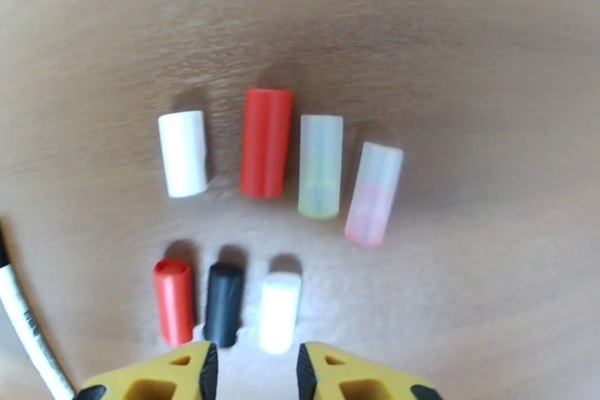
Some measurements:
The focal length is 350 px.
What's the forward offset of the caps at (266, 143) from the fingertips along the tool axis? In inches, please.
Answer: Around 2.2 inches
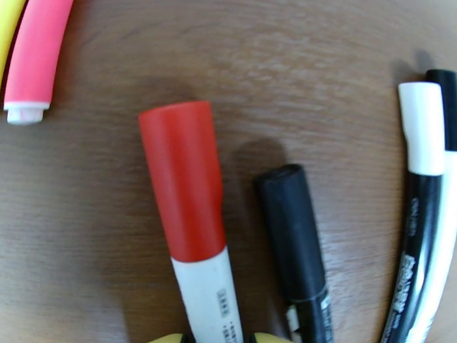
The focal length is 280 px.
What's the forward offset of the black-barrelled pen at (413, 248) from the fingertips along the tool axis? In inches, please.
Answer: Around 0.3 inches
